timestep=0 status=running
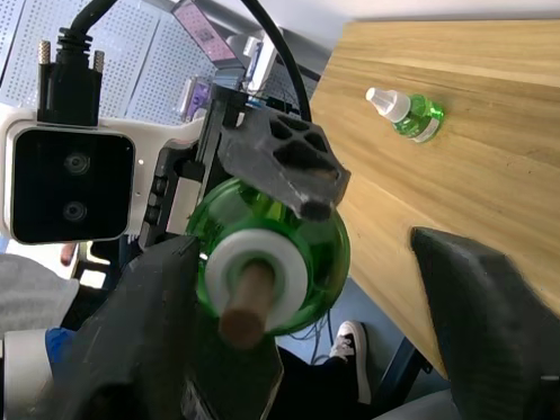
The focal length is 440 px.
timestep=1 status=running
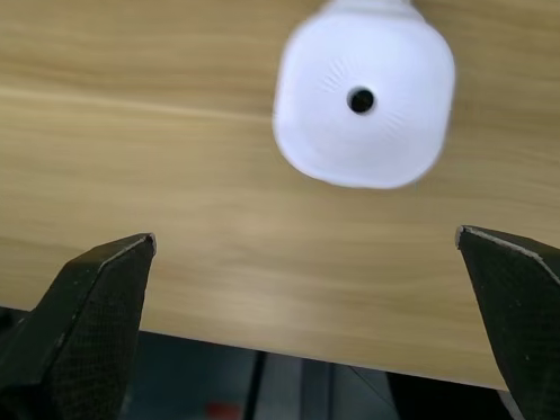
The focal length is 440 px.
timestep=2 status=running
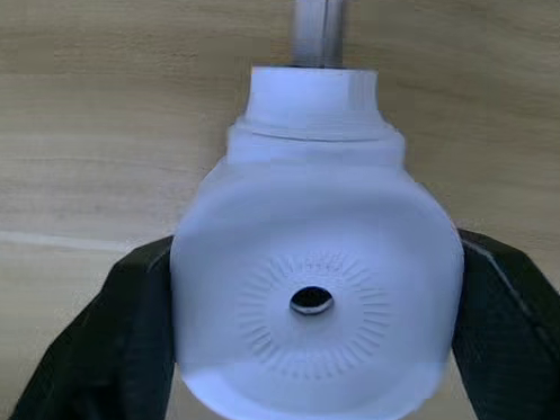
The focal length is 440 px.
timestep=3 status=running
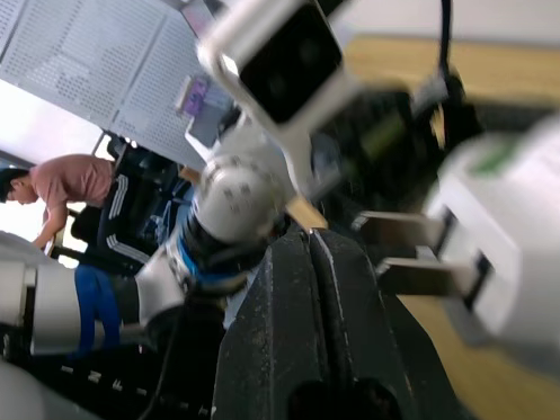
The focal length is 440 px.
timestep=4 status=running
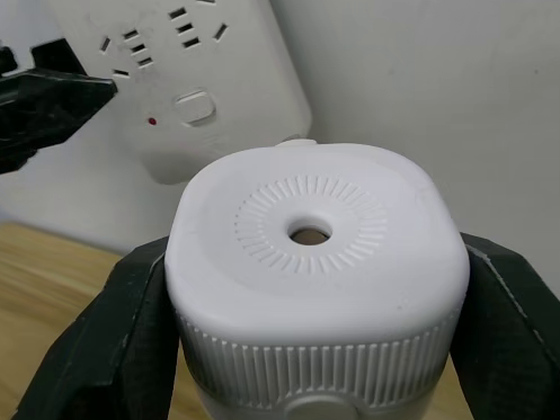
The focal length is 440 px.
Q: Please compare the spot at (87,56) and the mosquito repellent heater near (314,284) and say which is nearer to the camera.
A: The mosquito repellent heater near (314,284).
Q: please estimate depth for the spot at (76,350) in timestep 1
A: Approximately 6.4 centimeters.
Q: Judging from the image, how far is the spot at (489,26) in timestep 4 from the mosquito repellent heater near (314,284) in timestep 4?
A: Approximately 14.5 centimeters.
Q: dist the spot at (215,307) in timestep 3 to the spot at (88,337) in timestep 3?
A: Approximately 10.4 centimeters.
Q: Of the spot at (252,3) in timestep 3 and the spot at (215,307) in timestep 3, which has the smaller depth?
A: The spot at (252,3) in timestep 3.
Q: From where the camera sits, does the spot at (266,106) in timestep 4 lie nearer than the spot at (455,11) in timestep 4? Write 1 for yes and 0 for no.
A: 0
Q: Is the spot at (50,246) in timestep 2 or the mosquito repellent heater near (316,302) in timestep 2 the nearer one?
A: The mosquito repellent heater near (316,302) in timestep 2.
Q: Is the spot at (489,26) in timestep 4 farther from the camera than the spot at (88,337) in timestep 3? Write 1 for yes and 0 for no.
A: 0
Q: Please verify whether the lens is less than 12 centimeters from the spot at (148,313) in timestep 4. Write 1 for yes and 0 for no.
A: 1
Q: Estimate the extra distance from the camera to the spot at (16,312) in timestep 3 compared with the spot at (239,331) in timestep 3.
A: Approximately 22.0 centimeters.
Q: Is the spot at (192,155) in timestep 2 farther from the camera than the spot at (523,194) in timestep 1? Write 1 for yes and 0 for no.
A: 0
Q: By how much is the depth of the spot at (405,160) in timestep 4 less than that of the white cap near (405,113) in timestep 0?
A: 34.3 centimeters.
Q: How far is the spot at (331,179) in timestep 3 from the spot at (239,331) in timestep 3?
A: Approximately 11.3 centimeters.
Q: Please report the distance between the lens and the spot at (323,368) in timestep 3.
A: Approximately 6.2 centimeters.
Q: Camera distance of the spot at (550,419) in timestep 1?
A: Approximately 7.4 centimeters.
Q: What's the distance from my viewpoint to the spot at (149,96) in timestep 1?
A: Approximately 19.9 centimeters.
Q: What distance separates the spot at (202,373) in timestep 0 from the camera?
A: Approximately 10.8 centimeters.
